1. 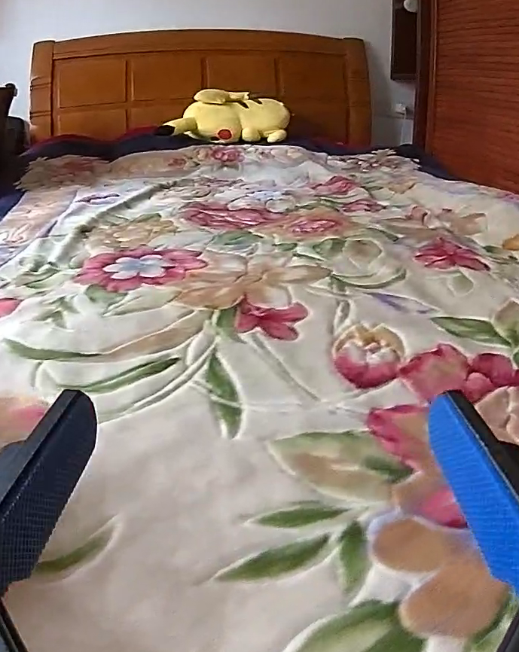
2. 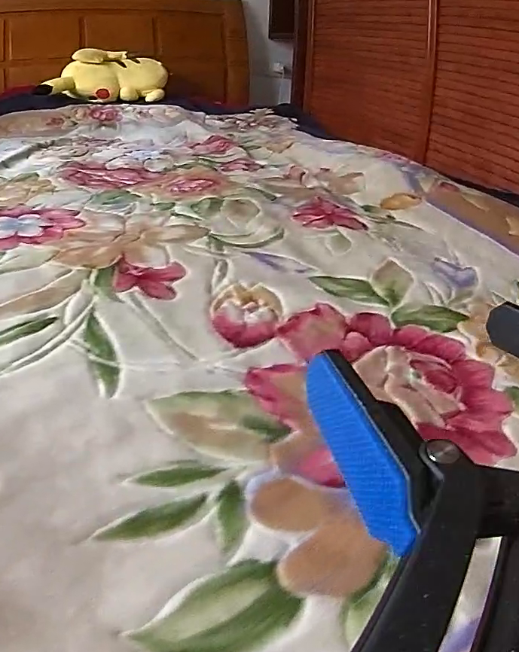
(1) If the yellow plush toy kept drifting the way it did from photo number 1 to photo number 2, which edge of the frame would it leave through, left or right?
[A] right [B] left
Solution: B
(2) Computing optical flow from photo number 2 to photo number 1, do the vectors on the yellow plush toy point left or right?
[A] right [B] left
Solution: A
